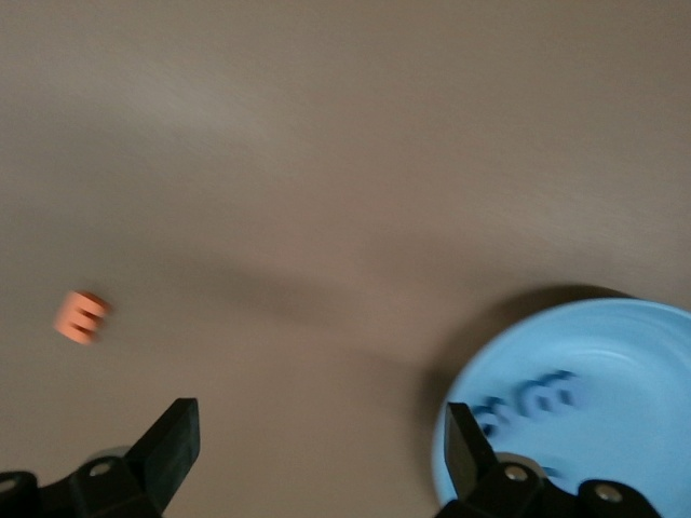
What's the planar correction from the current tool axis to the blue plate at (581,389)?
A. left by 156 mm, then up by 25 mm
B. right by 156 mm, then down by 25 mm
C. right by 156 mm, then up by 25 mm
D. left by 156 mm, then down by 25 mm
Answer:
B
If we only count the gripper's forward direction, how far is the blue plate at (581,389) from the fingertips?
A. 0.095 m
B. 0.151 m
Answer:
A
